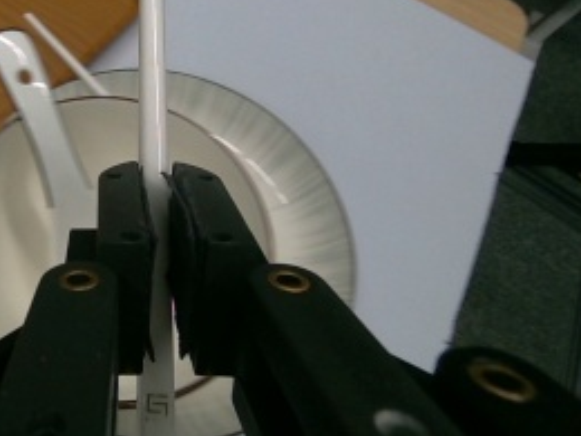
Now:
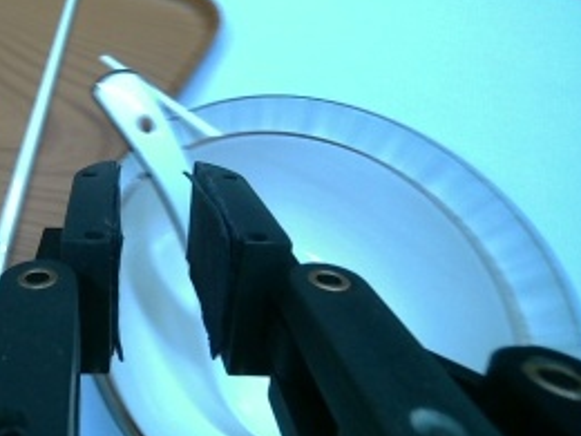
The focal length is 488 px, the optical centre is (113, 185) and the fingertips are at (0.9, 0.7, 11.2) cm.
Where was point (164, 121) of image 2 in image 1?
[43, 76]
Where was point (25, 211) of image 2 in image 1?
out of view
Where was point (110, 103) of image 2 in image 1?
out of view
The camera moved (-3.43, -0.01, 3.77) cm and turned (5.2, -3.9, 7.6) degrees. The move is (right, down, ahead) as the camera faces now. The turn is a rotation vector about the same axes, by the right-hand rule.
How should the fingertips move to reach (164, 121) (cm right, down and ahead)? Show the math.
Match in image 1: (43, 76)
Lens distortion: small
With the camera's turn undone = (43, 76) rotated by (-5.2, 3.9, -7.6) degrees = (67, 130)
Shift in x = 67 - 164 = -97 px
Pixels from centre = 67 - 113 = -46 px
Depth = (focal length * move right - pixels from centre * move ahead) / shift = (488 * (-3.43) - (-46) * 3.77) / (-97) = (-1673.84 - (-173.42)) / (-97) = -1500.42 / (-97) = 15.5 cm
Right of the camera = (x - centre x) * depth / focal length = (164 - 113) * 15.5 / 488 = 1.6 cm
Down from the camera = (y - centre y) * depth / focal length = (121 - 185) * 15.5 / 488 = -2.0 cm
Offset = (right, down, depth) - fingertips = (1.6, -2.0, 15.5) - (0.9, 0.7, 11.2) = (0.7, -2.7, 4.3) cm
Between the fingers? no
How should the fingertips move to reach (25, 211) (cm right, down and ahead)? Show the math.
Match in image 1: out of view, so can't triangulate
Depth ~ 22.7 cm
Right of the camera = (x - centre x) * depth / focal length = (25 - 113) * 22.7 / 488 = -4.1 cm
Down from the camera = (y - centre y) * depth / focal length = (211 - 185) * 22.7 / 488 = 1.2 cm
Offset = (right, down, depth) - fingertips = (-4.1, 1.2, 22.7) - (0.9, 0.7, 11.2) = (-5.0, 0.5, 11.5) cm
Between the fingers? no
